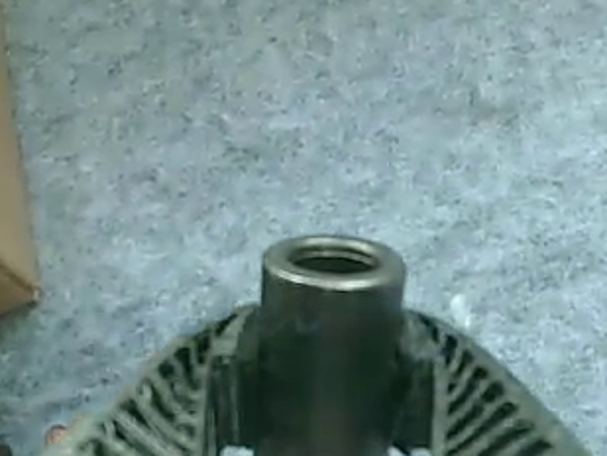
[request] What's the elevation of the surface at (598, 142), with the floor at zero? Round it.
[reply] 0 inches.
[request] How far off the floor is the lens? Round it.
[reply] 9 inches.
